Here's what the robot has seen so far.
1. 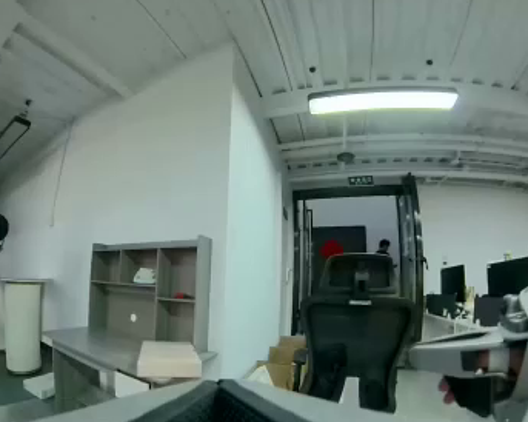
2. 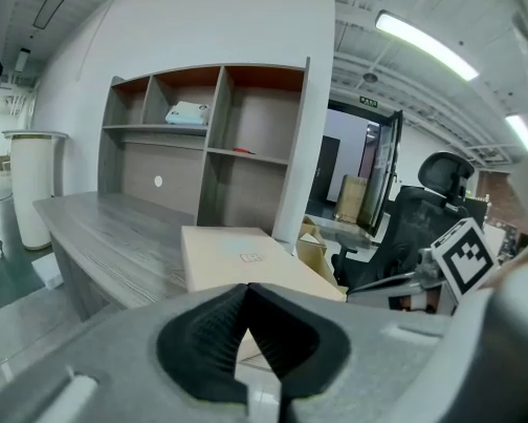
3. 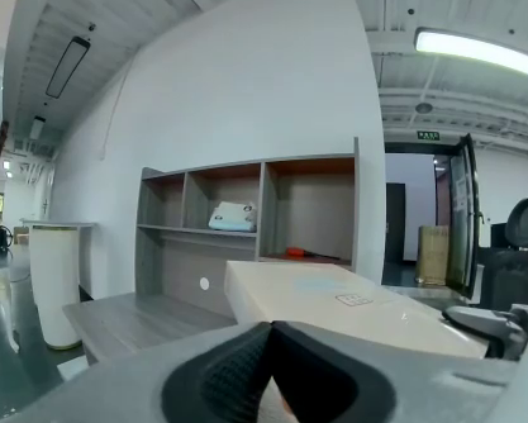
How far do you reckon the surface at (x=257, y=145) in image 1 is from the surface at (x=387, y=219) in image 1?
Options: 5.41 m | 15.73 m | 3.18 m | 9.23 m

3.18 m

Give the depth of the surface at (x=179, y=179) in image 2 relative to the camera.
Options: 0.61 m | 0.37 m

0.61 m

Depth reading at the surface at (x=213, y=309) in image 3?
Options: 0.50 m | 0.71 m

0.71 m

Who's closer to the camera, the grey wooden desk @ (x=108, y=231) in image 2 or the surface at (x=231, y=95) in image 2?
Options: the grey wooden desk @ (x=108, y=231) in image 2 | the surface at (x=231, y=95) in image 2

the grey wooden desk @ (x=108, y=231) in image 2

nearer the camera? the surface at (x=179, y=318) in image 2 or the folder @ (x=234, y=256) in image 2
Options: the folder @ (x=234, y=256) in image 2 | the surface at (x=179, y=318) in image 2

the surface at (x=179, y=318) in image 2

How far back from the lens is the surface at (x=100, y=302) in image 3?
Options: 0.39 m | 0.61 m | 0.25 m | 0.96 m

0.61 m

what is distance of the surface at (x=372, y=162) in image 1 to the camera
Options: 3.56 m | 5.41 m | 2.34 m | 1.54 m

3.56 m

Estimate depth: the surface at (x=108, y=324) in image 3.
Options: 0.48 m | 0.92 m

0.48 m

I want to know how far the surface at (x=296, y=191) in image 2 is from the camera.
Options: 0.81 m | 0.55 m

0.55 m

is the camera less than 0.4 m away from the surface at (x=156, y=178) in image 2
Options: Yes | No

No

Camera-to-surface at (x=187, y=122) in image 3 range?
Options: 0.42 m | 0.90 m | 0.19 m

0.90 m

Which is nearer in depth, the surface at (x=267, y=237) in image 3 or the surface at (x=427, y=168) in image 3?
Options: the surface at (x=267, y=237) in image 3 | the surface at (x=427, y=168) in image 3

the surface at (x=267, y=237) in image 3

